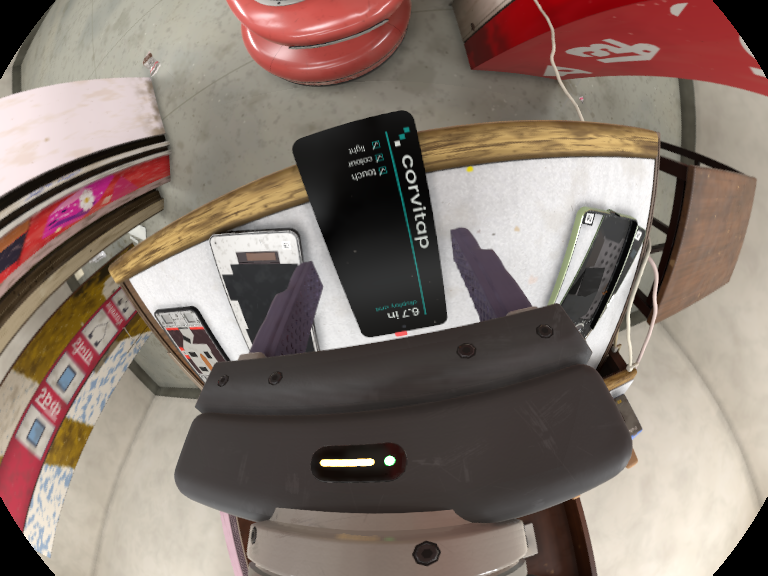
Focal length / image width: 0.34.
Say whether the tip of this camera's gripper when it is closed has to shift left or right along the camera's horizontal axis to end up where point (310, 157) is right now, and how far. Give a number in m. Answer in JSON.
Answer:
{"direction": "left", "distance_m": 0.042}

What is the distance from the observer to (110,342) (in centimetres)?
71.4

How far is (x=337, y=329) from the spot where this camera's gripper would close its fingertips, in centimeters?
9.2

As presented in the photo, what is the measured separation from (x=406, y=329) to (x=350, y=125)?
0.157 m

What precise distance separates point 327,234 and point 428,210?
0.216ft

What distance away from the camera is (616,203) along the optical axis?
147 millimetres

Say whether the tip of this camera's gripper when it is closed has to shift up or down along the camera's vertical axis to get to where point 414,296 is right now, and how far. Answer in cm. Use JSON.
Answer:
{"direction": "down", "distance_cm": 2.3}

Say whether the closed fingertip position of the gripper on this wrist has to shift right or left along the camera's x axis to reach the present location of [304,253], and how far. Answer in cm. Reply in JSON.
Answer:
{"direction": "left", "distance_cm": 5.5}

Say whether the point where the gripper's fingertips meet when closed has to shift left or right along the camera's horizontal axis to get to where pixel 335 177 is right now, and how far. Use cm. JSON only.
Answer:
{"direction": "left", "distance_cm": 2.8}

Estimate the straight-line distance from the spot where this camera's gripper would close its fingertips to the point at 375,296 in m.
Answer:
0.049

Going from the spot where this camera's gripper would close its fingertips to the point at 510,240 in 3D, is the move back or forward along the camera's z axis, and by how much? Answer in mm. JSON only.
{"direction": "forward", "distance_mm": 19}

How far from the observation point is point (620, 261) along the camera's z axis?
173mm

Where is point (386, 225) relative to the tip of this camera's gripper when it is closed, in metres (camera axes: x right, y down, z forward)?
(0.002, -0.022, 0.010)

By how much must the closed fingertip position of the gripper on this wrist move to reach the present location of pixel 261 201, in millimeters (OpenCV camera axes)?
(-79, -39, 0)

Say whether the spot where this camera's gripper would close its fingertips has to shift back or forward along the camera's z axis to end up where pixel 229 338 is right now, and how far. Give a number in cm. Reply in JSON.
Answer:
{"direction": "forward", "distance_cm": 7.5}

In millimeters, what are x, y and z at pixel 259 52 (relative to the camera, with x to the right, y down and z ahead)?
(-327, -619, 438)

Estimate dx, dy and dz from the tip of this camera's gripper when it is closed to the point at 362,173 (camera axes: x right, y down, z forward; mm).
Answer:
(-12, -50, -9)

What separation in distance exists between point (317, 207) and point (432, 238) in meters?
0.076

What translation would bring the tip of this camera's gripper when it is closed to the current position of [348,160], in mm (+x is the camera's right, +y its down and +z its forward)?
(-20, -56, -14)

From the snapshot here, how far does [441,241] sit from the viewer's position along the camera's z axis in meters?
0.172
